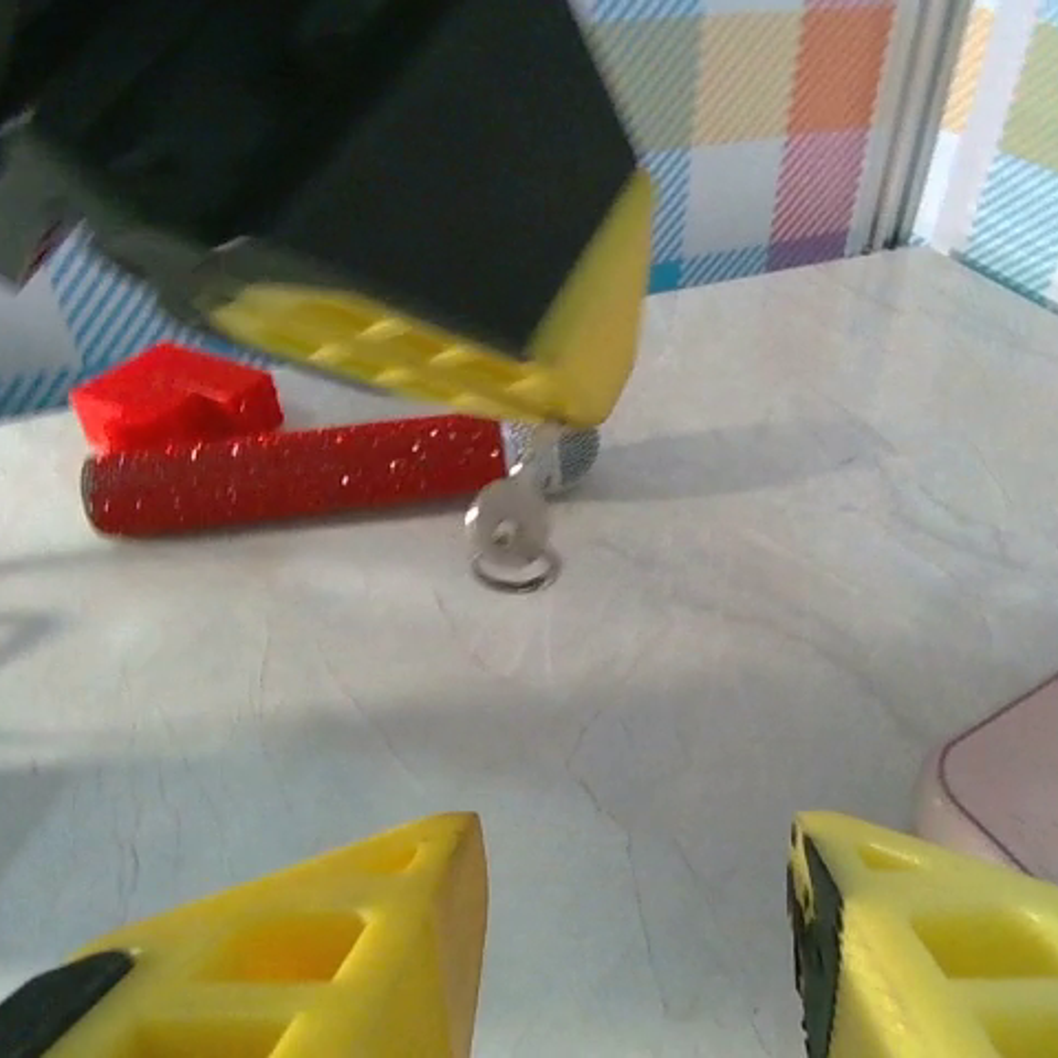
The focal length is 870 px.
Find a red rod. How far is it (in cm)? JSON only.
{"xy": [292, 474], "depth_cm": 39.8}
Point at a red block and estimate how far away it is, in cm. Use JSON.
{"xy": [170, 397], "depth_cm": 43.1}
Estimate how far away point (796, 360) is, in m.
0.553
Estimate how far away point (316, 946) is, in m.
0.072
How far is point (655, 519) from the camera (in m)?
0.426
